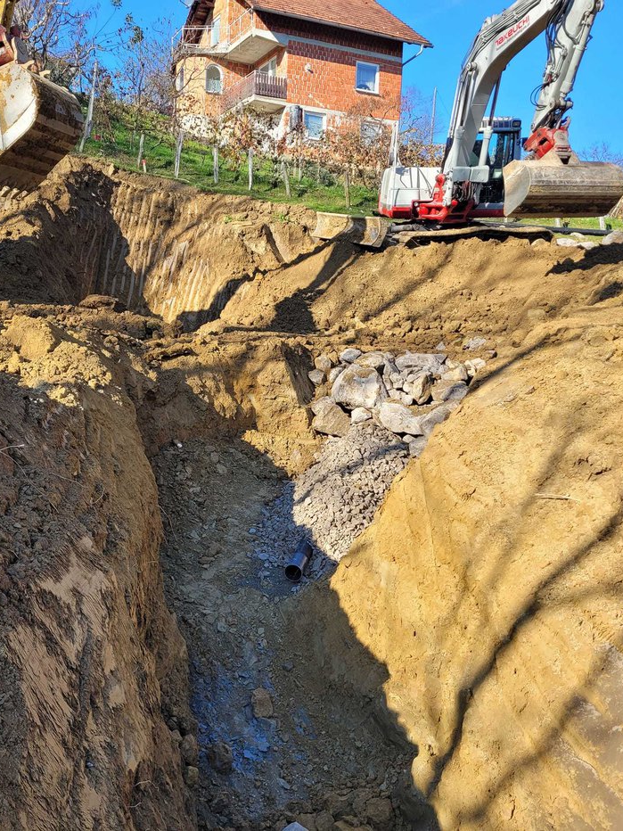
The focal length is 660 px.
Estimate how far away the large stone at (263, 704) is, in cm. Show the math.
Endpoints: (262, 687), (262, 718)
Actual span ≈ 26.9 cm
Span in the image = 718 - 687 = 31 px
Distance = focal length * actual span / span in the image = 660 * 26.9 / 31 = 572.7 cm
